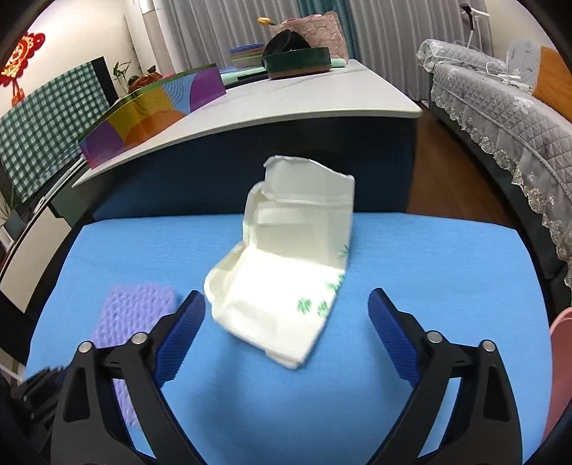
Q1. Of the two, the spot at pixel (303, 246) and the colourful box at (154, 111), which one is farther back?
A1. colourful box at (154, 111)

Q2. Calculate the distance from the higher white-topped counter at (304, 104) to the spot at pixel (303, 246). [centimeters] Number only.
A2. 11.6

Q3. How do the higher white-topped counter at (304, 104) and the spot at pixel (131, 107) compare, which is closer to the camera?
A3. higher white-topped counter at (304, 104)

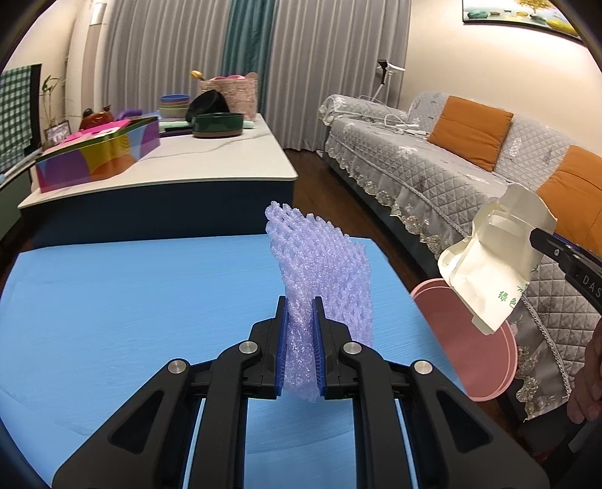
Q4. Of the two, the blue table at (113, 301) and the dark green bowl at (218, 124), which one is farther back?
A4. dark green bowl

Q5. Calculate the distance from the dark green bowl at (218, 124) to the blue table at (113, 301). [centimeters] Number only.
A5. 47.9

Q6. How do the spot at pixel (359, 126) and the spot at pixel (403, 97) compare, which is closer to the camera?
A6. spot at pixel (359, 126)

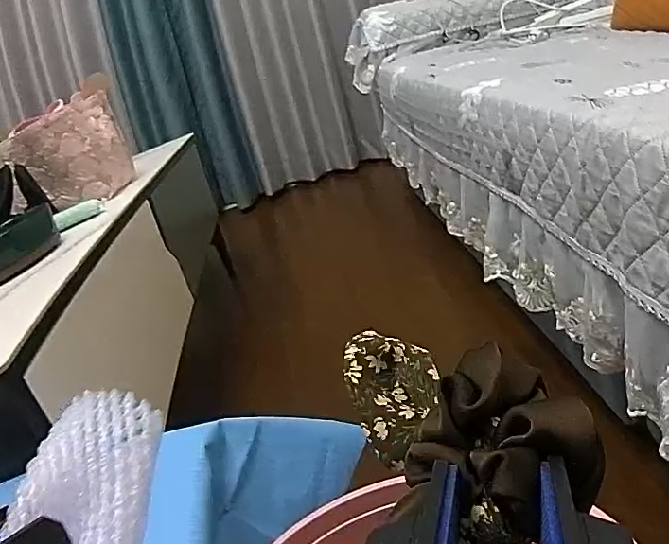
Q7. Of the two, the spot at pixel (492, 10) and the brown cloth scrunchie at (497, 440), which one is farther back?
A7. spot at pixel (492, 10)

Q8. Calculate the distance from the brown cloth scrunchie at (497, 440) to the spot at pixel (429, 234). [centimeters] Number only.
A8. 135.7

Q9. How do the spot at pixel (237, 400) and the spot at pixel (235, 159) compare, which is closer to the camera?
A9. spot at pixel (237, 400)

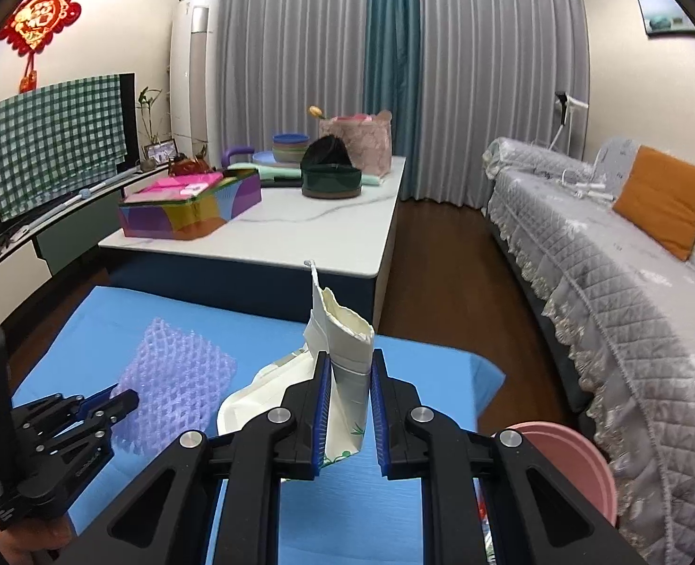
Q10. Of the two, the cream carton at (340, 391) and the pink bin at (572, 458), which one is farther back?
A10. pink bin

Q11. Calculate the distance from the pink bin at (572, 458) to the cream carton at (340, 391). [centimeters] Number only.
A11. 40.2

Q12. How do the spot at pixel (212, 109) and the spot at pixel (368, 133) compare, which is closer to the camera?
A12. spot at pixel (368, 133)

